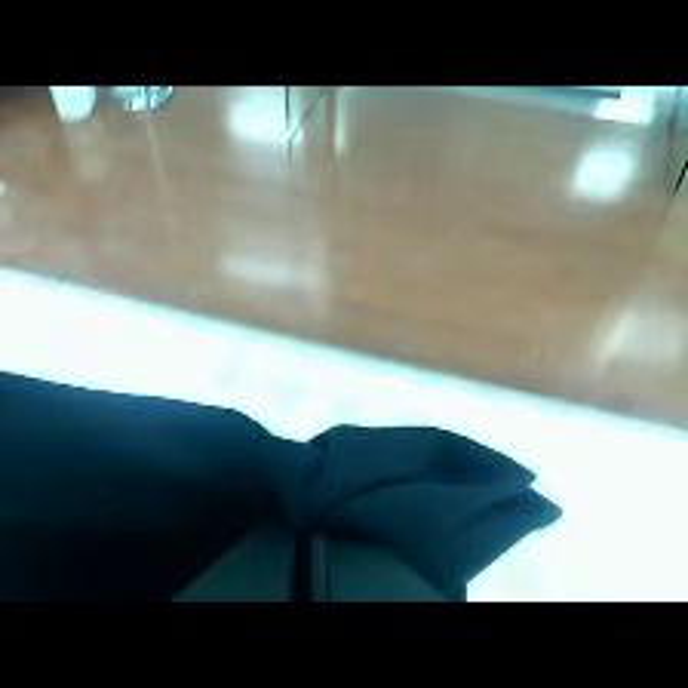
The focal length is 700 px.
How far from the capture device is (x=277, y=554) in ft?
0.509

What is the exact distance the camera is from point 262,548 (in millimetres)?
158
